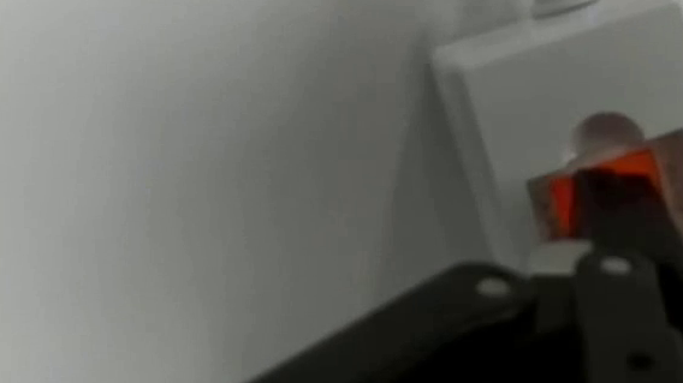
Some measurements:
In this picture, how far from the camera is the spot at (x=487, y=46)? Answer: Roughly 17.1 cm
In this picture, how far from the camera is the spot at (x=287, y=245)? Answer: Roughly 20.5 cm
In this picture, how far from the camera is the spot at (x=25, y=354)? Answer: Roughly 21.0 cm
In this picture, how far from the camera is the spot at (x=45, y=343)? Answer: Roughly 20.9 cm
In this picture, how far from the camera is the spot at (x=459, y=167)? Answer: Roughly 20.1 cm
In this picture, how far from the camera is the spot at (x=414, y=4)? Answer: Roughly 19.3 cm
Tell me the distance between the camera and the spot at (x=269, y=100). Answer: Roughly 19.8 cm
